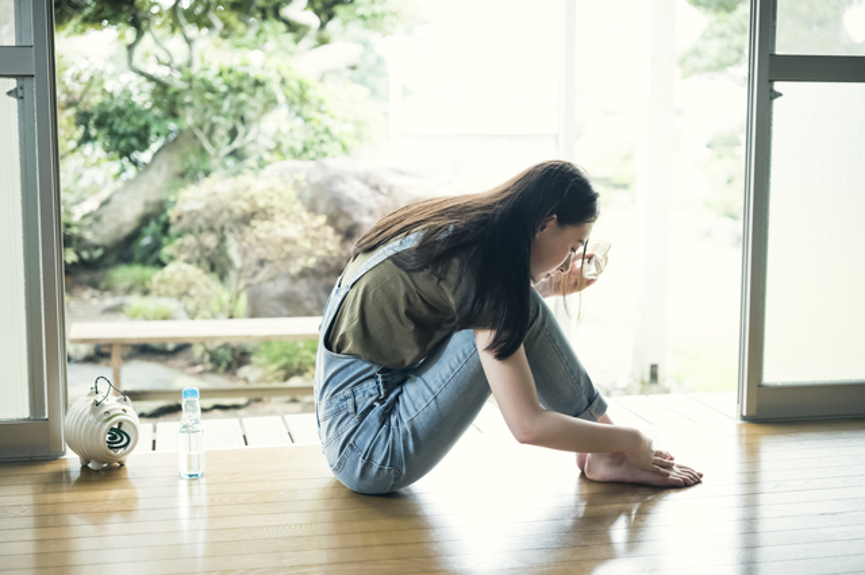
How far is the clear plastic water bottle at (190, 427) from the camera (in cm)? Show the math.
Edges: (192, 386), (191, 478)
Physical span ≈ 24.0 cm
Span in the image = √((192 − 191)² + (478 − 386)²) = 92 px
Focal length ≈ 840 px
Distance from the camera = focal length × physical span ÷ span in the image = 840 × 24.0 ÷ 92 = 219.1 cm
